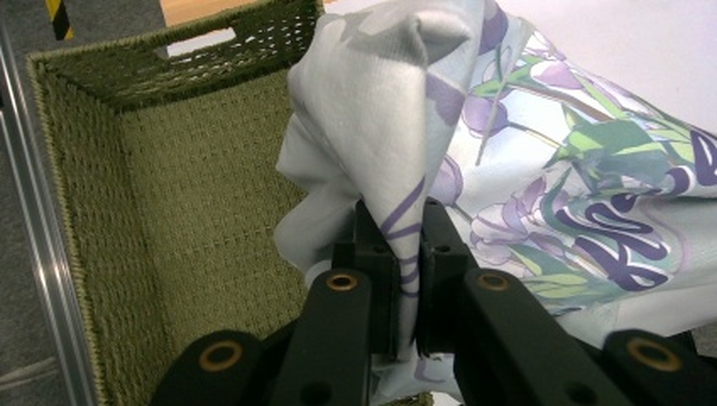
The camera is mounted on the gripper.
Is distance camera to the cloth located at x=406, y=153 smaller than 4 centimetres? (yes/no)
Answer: no
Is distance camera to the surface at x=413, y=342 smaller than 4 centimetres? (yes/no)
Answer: no
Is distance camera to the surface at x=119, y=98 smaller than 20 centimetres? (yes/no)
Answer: no
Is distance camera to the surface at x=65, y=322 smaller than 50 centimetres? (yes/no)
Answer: no
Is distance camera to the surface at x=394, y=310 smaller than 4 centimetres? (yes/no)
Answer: no
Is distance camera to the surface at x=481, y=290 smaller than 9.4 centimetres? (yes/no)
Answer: yes
